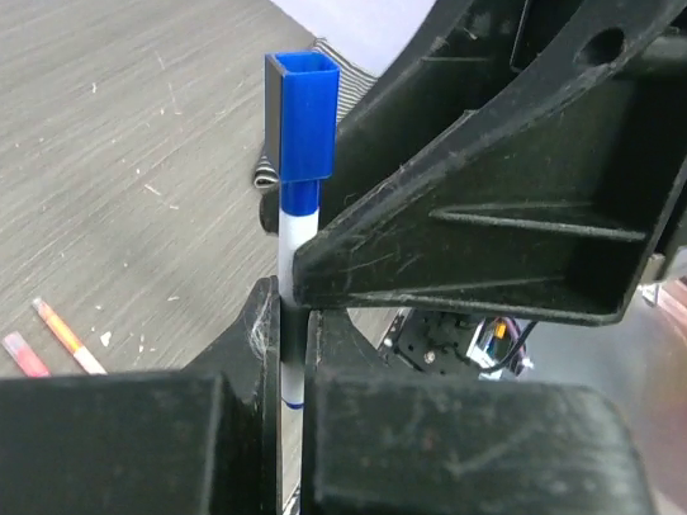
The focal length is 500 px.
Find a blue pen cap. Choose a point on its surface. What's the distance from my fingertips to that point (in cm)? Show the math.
Where the fingertips would meet: pixel (289, 288), depth: about 14.9 cm
Blue pen cap: pixel (301, 78), depth: about 9.0 cm
Forward = object depth - fingertip depth = 9.0 - 14.9 = -5.9 cm
Right of the fingertips: about 0.3 cm
Down from the fingertips: about -4.5 cm
Straight-line distance = sqrt(forward^2 + right^2 + down^2) = sqrt((-5.9)^2 + 0.3^2 + (-4.5)^2) = 7.4 cm
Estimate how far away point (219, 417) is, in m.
0.04
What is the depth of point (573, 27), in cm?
10.1
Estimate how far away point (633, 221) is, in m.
0.11
